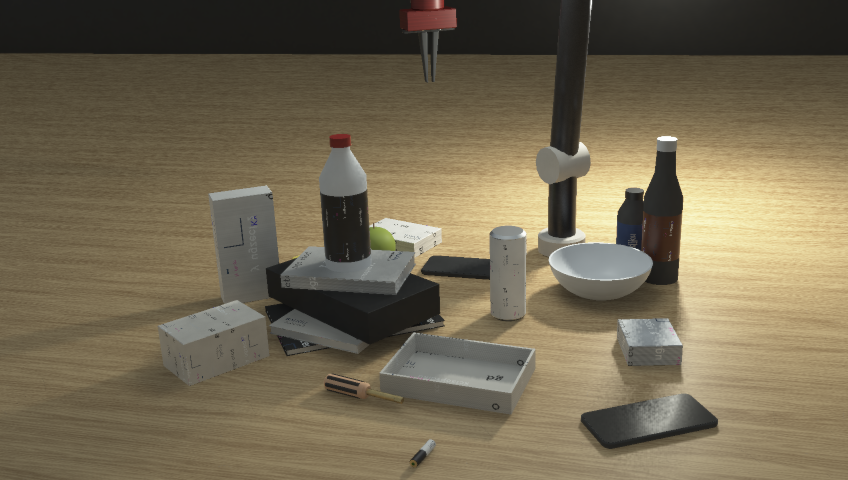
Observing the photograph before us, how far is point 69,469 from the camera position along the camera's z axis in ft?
3.321

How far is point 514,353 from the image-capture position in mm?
1192

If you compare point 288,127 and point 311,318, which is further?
point 288,127

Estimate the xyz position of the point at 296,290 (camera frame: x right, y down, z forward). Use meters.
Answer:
(-0.187, 0.074, 1.326)

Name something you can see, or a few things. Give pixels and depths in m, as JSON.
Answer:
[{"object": "phone", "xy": [648, 420], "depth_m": 1.050}, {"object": "bottle", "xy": [344, 209], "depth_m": 1.261}]

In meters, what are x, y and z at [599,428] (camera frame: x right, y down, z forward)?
(0.202, 0.217, 1.038)

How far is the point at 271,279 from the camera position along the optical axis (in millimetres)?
1370

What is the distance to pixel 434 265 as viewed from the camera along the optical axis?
5.006 ft

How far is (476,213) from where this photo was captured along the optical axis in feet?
5.907

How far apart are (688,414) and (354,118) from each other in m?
1.769

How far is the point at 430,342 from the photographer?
1.233 meters

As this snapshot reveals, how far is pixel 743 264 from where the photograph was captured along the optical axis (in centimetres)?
150.4

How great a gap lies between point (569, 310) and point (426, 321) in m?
0.220

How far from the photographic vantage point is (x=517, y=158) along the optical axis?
217.7cm

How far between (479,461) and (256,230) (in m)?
0.573

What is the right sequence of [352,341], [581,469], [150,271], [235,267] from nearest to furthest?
[581,469] < [352,341] < [235,267] < [150,271]

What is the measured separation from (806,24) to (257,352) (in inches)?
112.69

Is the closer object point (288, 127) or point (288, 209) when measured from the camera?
point (288, 209)
